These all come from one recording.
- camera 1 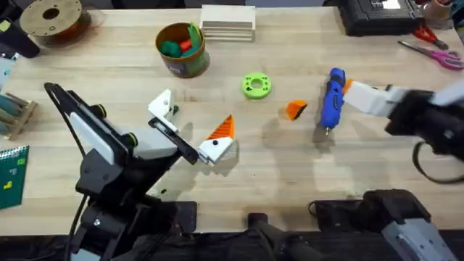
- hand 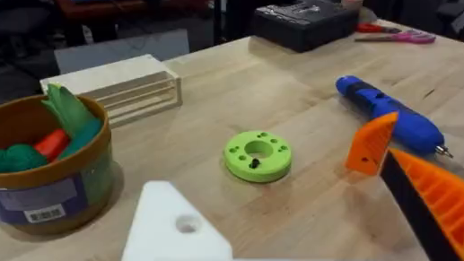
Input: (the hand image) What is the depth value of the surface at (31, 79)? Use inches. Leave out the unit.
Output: 96.6
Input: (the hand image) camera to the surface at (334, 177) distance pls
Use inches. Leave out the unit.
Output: 16.5
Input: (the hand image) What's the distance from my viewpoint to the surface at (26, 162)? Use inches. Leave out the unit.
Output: 12.1
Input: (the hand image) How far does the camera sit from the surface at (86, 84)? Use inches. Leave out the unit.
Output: 19.5
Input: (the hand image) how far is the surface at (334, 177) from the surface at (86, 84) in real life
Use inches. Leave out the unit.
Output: 15.1
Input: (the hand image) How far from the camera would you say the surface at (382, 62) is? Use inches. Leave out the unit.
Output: 28.2
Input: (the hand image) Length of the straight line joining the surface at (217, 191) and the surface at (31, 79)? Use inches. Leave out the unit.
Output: 101.4
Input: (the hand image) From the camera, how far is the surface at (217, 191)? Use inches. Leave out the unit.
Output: 15.4
